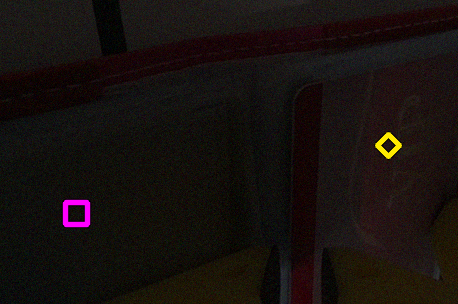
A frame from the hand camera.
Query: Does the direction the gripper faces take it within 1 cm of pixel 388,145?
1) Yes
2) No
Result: 2)
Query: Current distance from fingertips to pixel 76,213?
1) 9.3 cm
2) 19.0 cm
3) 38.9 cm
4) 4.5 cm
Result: 4)
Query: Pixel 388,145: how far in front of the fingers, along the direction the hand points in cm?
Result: 1.9 cm.
